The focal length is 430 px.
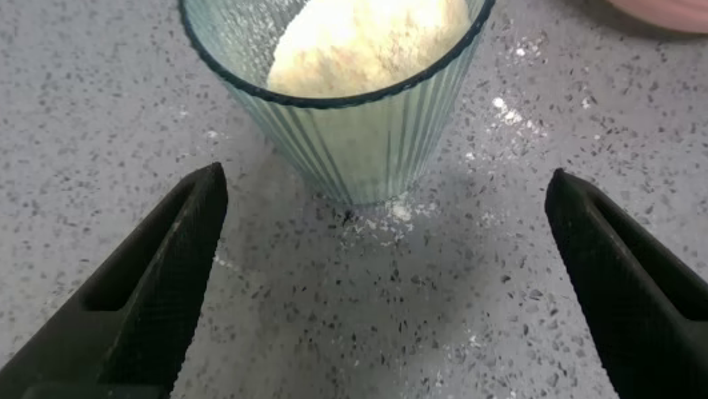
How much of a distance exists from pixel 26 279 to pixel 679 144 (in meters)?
0.317

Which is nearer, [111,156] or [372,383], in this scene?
[372,383]

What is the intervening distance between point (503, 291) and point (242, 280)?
11.6 cm

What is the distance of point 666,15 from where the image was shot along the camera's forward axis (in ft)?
0.605

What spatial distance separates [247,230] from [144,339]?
129 mm

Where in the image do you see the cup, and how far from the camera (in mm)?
(356, 120), 106 mm

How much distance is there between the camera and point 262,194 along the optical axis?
20.9 cm

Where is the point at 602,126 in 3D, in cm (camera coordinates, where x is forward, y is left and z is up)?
(20.5, -11.8, 3.5)

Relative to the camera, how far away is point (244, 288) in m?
0.196

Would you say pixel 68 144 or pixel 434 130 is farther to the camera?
pixel 68 144

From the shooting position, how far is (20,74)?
24.5 centimetres

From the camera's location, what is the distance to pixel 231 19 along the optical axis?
12.9 cm

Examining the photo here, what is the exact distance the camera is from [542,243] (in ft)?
0.627

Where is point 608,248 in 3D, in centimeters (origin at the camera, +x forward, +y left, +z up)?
(9.5, -5.6, -1.1)

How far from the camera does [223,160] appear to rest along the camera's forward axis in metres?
0.216

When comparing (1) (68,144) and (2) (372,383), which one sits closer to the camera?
(2) (372,383)

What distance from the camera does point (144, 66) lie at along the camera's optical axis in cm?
23.9

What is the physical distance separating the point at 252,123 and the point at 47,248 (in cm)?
12.0
